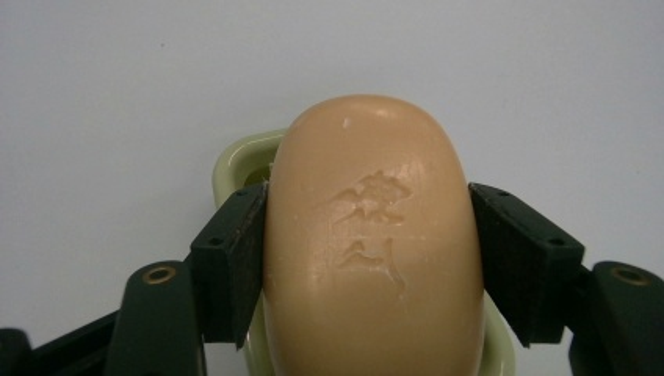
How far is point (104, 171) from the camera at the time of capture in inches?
6.51

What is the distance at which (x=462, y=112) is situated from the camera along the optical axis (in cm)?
19.9

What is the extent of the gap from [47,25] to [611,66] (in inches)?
14.27

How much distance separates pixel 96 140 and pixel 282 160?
135 mm

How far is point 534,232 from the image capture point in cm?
7.1

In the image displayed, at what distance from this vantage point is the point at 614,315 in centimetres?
5.4

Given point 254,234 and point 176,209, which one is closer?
point 254,234

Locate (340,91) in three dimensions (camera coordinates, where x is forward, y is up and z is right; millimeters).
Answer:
(199, 57, 5)

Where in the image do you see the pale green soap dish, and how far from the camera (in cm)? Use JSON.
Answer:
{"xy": [238, 160], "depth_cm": 13.7}

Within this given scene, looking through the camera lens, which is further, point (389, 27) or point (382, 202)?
point (389, 27)

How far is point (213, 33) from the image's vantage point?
214 mm

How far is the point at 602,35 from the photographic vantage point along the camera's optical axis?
24.0cm

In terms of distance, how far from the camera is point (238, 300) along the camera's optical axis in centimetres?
7.2

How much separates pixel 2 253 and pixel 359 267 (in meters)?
0.163

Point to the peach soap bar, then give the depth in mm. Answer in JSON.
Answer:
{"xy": [375, 235], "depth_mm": 78}

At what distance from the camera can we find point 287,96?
7.66 inches

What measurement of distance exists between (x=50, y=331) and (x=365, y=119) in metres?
0.147

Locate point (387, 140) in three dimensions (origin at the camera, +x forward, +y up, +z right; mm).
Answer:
(88, 12, 14)

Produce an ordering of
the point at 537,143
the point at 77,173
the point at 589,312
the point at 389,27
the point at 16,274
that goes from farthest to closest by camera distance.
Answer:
the point at 389,27 → the point at 537,143 → the point at 77,173 → the point at 16,274 → the point at 589,312
